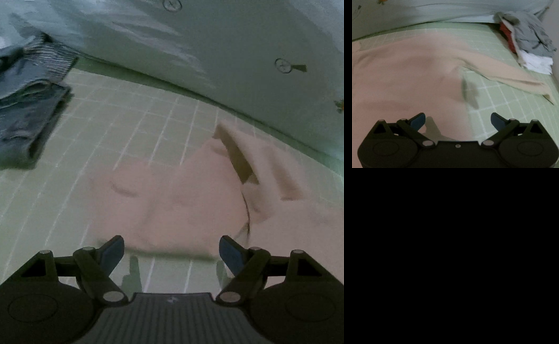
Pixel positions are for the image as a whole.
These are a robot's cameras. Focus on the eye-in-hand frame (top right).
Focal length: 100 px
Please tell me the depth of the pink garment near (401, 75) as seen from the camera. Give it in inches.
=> 7.4 inches
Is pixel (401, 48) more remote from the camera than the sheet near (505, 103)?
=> yes
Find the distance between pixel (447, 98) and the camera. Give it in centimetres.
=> 18.2 centimetres
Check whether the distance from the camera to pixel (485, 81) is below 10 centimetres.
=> no
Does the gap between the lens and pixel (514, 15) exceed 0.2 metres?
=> yes
